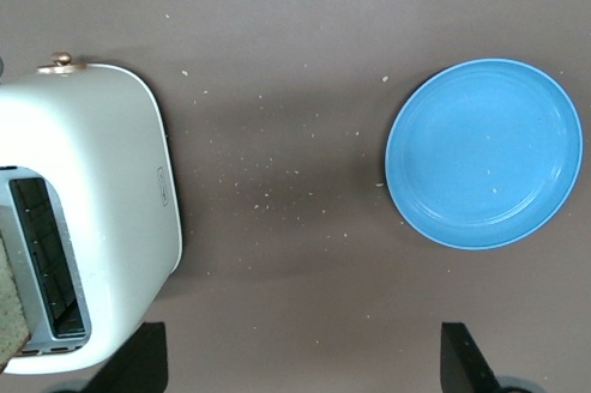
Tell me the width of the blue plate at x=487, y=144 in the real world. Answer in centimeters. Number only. 19.8
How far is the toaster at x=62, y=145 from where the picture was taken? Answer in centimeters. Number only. 31.4
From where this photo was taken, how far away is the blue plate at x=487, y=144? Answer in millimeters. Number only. 477
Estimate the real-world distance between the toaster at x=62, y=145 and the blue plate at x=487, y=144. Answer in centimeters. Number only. 37.9
